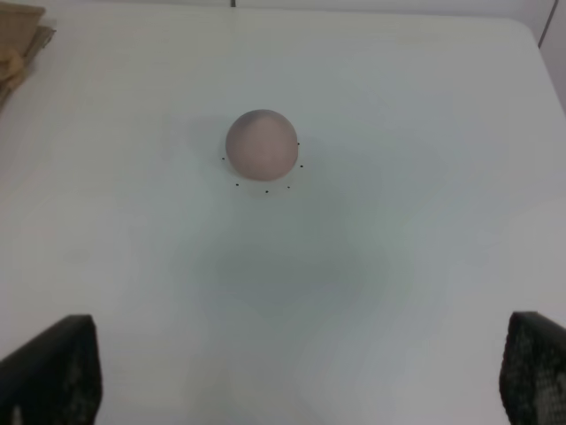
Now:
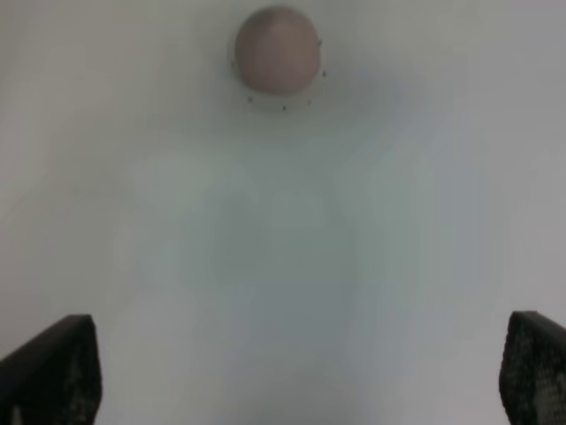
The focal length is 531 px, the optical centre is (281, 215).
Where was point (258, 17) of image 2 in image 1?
[246, 115]
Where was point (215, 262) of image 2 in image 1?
[203, 316]
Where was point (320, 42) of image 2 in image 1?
[298, 142]
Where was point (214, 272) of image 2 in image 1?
[202, 325]
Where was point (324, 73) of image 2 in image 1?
[301, 165]
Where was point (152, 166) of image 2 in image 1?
[149, 237]
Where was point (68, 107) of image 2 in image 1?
[77, 192]
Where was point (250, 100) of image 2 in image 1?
[238, 185]
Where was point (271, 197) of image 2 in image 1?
[256, 261]
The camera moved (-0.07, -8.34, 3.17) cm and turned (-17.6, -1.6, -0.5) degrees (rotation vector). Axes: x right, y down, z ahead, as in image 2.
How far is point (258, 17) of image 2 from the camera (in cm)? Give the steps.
Same point in image 1: (246, 115)
Lens distortion: small
With the camera's turn undone = (246, 115) rotated by (17.6, 1.6, 0.5) degrees = (260, -70)
Disparity in y = -70 - 17 = -87 px
Pixels from centre = -70 - 215 = -285 px
Depth = (focal length * move down - pixels from centre * move ahead) / disparity = (531 * (-8.34) - (-285) * 3.17) / (-87) = (-4428.54 - (-903.45)) / (-87) = -3525.09 / (-87) = 40.5 cm
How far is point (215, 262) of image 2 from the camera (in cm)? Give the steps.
Same point in image 1: (203, 316)
Lens distortion: small
With the camera's turn undone = (203, 316) rotated by (17.6, 1.6, 0.5) degrees = (219, 151)
Disparity in y = 151 - 262 = -111 px
Pixels from centre = 151 - 215 = -64 px
Depth = (focal length * move down - pixels from centre * move ahead) / disparity = (531 * (-8.34) - (-64) * 3.17) / (-111) = (-4428.54 - (-202.88)) / (-111) = -4225.66 / (-111) = 38.1 cm
